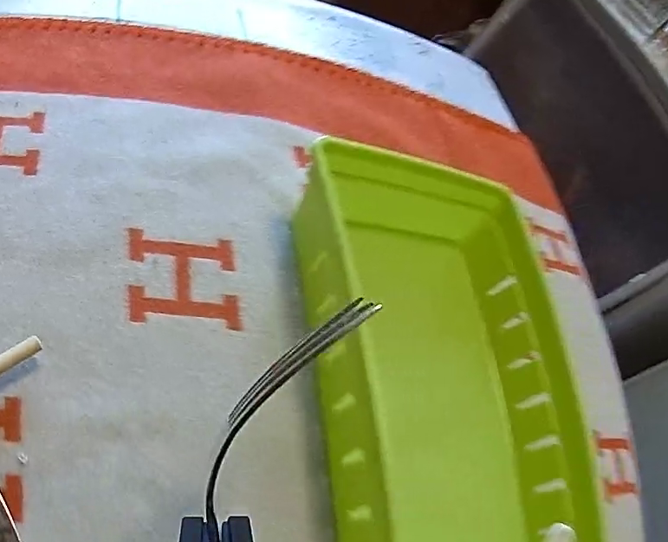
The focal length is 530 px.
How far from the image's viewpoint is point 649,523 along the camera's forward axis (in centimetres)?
52.6

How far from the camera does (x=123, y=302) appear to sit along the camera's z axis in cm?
19.4

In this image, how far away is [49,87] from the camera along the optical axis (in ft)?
0.783

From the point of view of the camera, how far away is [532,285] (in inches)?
9.98

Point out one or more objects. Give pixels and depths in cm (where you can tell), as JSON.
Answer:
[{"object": "green tray", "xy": [424, 368], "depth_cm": 24.3}, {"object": "blanket", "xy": [68, 195], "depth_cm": 20.9}, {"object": "fork", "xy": [276, 377]}]

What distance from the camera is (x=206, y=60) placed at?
0.297 metres

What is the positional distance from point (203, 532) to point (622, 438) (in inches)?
11.87

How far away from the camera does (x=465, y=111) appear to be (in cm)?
39.8

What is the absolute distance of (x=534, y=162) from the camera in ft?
1.355

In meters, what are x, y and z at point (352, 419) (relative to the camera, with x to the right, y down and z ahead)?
(0.007, 0.051, 0.182)

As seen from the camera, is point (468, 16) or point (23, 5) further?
point (468, 16)

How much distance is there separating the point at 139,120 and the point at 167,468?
171 mm

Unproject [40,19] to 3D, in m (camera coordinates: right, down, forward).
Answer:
(-0.161, -0.165, 0.264)

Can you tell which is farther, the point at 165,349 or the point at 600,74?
the point at 600,74

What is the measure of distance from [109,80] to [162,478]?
208mm

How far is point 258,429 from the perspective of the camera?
19.2cm

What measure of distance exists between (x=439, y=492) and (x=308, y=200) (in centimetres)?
13.7
